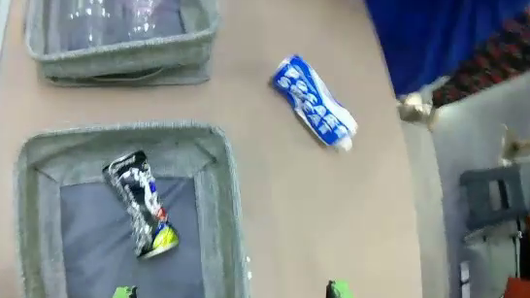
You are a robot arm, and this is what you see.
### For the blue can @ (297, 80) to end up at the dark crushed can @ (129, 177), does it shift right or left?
left

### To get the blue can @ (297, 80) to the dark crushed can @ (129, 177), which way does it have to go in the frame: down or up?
down

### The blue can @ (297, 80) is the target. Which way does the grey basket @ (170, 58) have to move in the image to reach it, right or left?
right

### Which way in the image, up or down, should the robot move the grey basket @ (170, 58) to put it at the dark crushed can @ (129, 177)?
down

